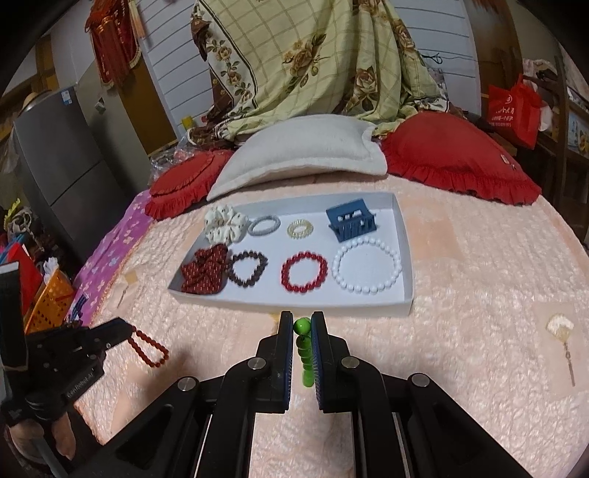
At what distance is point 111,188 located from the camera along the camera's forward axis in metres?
1.140

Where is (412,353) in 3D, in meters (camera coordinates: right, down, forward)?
(0.117, 0.093, 0.193)

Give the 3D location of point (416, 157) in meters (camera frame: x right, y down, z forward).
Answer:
(0.252, -0.217, 0.394)

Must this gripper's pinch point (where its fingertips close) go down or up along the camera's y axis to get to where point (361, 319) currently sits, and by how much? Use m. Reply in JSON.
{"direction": "down", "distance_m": 0.028}

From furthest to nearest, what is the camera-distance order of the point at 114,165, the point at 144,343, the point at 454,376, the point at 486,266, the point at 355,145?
the point at 114,165 → the point at 355,145 → the point at 144,343 → the point at 486,266 → the point at 454,376

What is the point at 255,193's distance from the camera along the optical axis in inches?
19.86

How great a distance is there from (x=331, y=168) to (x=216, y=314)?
334mm

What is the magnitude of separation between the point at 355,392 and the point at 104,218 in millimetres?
1730

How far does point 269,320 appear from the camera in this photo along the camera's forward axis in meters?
0.268

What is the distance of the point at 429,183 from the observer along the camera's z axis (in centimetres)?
37.0

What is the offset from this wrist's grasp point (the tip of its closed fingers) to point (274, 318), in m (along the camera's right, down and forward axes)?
(-0.027, 0.033, 0.138)

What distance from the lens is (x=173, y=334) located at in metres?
0.285

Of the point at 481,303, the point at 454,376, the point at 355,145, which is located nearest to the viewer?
the point at 454,376

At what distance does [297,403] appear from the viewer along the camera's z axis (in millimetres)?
190

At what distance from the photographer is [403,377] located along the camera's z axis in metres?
0.180

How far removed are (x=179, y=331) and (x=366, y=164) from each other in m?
0.429

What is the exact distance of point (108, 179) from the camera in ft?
3.584

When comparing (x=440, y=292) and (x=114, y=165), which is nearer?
(x=440, y=292)

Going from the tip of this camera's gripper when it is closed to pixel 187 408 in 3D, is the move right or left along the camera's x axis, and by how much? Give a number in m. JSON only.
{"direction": "left", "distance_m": 0.033}

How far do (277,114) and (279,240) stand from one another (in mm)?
732

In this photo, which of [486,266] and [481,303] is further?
[486,266]

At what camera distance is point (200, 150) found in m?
0.860

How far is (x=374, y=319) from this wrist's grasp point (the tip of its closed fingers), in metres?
0.136

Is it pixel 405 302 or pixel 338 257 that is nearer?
pixel 405 302

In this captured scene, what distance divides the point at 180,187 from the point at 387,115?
33.33 inches

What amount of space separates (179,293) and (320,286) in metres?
0.203

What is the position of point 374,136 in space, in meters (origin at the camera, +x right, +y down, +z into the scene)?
(0.282, -0.448, 0.693)
